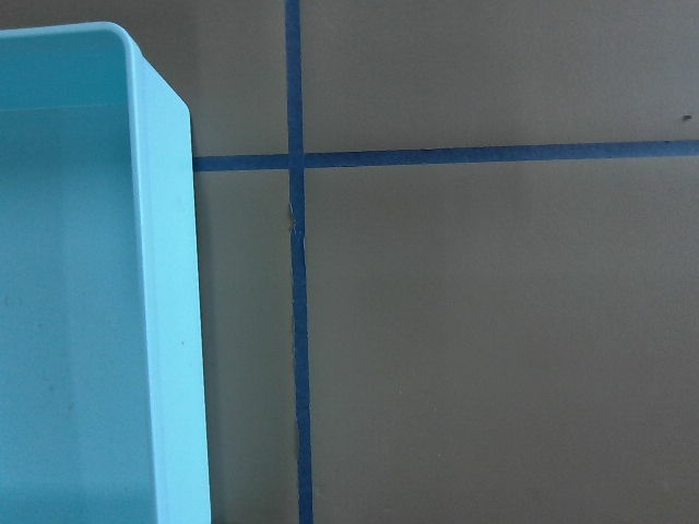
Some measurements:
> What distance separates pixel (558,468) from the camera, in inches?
Around 13.8in.
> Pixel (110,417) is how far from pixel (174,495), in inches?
~4.4in
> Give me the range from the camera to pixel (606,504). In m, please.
That's 0.352m.
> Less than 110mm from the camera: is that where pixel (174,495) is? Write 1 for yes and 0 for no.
0
